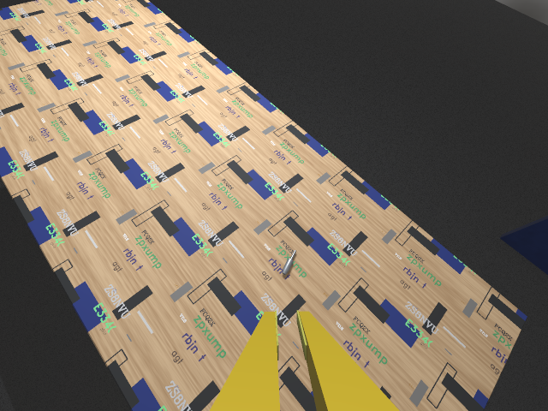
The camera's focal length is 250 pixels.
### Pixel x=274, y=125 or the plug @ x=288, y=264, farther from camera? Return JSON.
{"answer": "pixel x=274, y=125"}

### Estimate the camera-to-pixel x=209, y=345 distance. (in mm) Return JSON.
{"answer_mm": 342}

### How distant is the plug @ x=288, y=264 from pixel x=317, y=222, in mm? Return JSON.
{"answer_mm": 96}

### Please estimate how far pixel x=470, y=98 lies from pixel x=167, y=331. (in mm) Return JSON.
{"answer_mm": 2738}

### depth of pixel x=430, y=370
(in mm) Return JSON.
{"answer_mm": 354}

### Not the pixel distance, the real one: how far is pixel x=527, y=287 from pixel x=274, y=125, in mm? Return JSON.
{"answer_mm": 1708}

